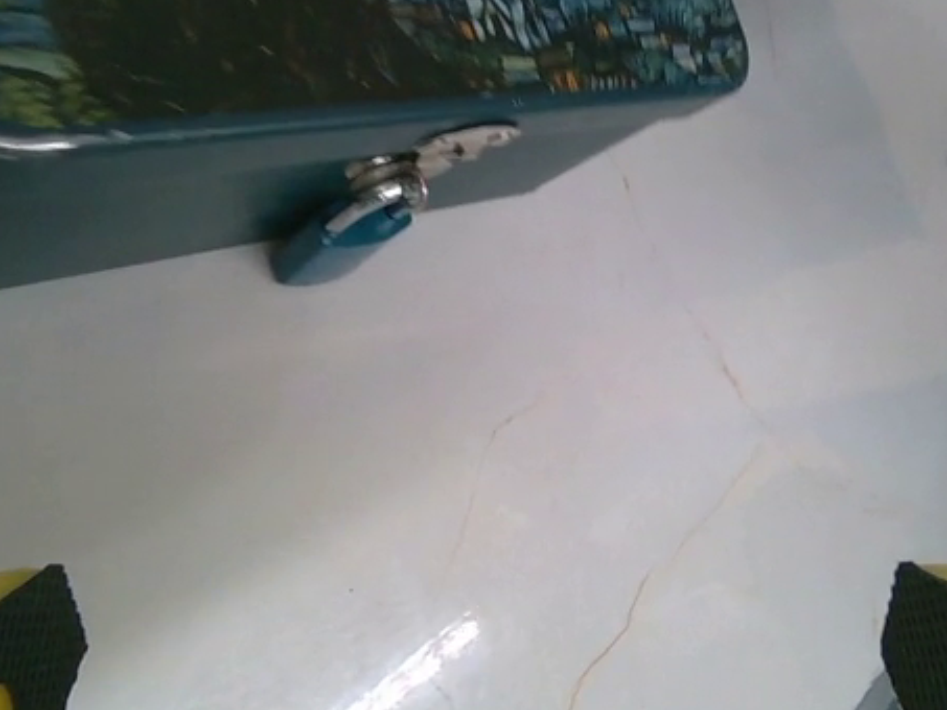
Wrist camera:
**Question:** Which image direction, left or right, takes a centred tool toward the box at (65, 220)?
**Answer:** Left

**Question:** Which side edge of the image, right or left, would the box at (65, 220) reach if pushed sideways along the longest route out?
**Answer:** Right

